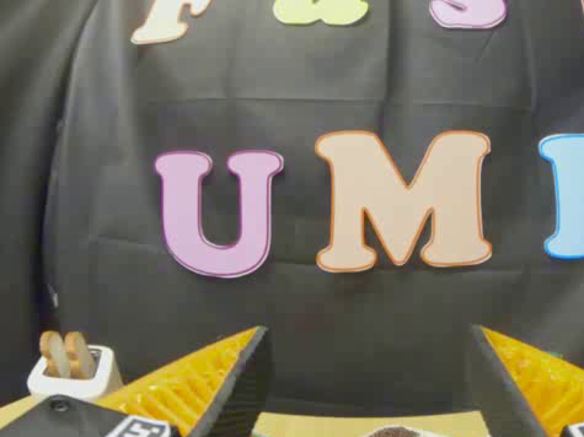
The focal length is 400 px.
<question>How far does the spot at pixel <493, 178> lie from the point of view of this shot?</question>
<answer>It's about 71.7 centimetres away.</answer>
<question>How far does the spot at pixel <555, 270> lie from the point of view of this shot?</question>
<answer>It's about 68.1 centimetres away.</answer>
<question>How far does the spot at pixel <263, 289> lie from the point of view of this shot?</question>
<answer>It's about 81.0 centimetres away.</answer>
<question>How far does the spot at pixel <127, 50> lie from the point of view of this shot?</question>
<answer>It's about 92.0 centimetres away.</answer>
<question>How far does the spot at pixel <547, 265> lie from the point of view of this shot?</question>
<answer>It's about 68.6 centimetres away.</answer>
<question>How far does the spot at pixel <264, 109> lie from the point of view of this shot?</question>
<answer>It's about 82.6 centimetres away.</answer>
